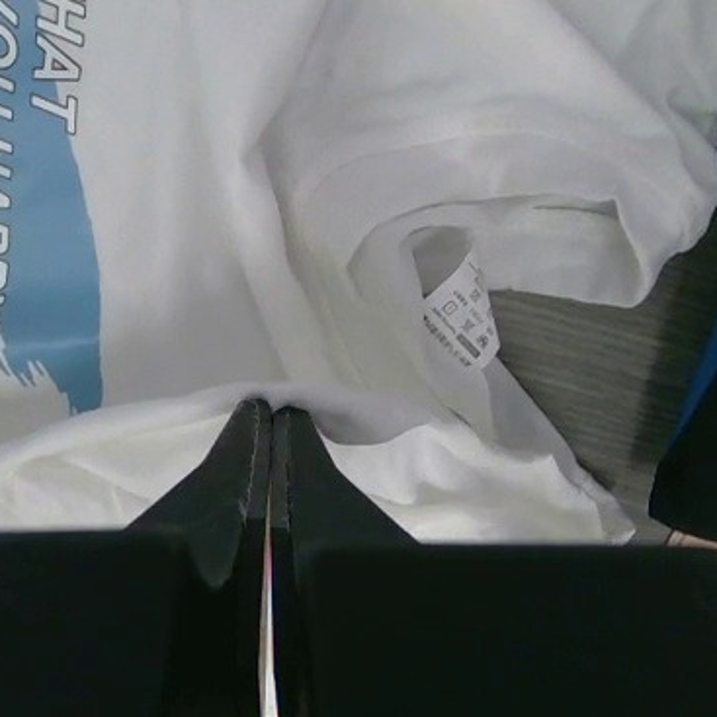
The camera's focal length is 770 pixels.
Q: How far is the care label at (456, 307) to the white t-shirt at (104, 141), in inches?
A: 4.0
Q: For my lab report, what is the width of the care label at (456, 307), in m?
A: 0.017
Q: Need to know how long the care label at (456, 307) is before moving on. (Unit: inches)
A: 0.9
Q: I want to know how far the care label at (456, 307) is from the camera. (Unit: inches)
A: 7.7
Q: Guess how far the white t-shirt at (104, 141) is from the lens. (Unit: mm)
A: 204
